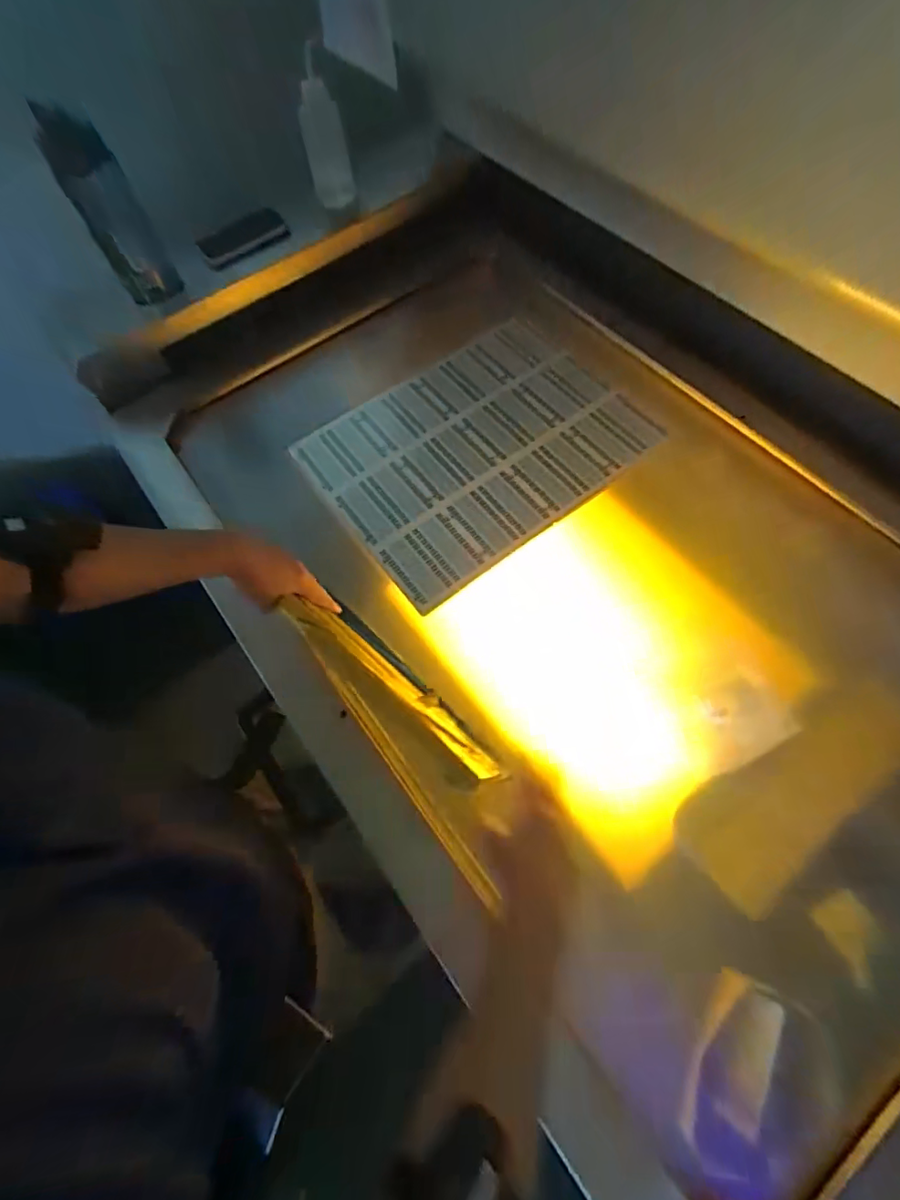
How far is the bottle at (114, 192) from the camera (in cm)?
80.9
